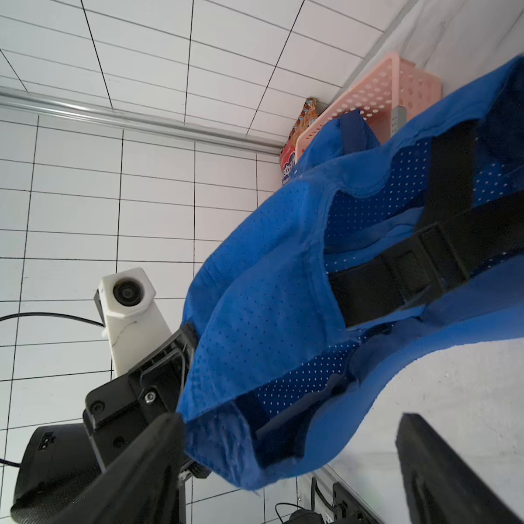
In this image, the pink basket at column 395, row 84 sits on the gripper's right.
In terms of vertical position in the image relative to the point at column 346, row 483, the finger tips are further up.
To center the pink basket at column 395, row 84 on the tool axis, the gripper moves 11.6cm right and 10.8cm up.
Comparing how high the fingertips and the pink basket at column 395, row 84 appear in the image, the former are lower.
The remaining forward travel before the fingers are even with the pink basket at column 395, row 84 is 31.6cm.
